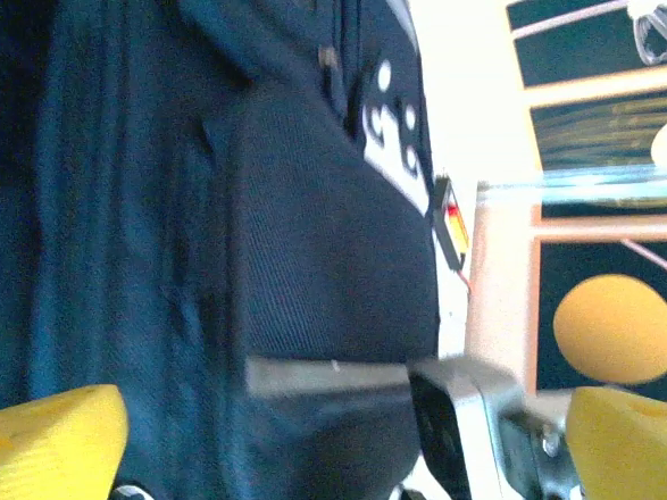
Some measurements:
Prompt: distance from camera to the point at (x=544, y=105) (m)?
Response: 0.645 m

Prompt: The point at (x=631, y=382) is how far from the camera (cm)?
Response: 70.1 cm

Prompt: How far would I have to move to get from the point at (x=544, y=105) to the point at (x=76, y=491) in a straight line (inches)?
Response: 28.1 in

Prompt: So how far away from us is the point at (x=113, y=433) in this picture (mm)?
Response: 91 mm

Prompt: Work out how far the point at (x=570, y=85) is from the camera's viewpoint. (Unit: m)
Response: 0.598 m

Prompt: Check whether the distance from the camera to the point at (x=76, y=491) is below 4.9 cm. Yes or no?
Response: no

